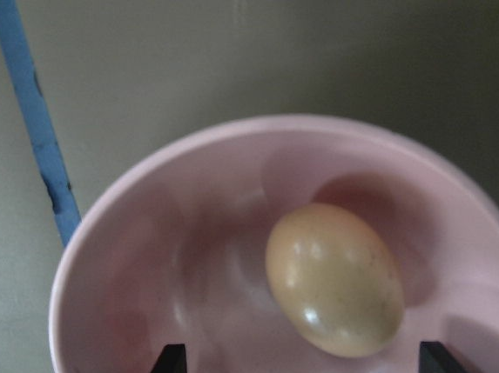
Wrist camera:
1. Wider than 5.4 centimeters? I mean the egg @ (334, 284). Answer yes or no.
no
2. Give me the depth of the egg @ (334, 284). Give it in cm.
12.7 centimeters
